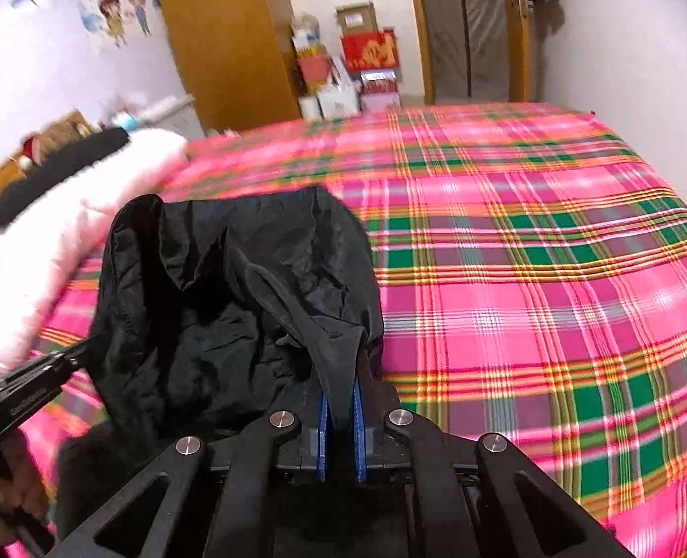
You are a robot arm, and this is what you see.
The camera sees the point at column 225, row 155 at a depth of eighty centimetres.
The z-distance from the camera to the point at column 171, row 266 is twenty centimetres.
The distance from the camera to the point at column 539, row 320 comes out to twenty-seven centimetres.
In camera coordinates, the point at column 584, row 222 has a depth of thirty-four centimetres.
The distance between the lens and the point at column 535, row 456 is eighteen centimetres.
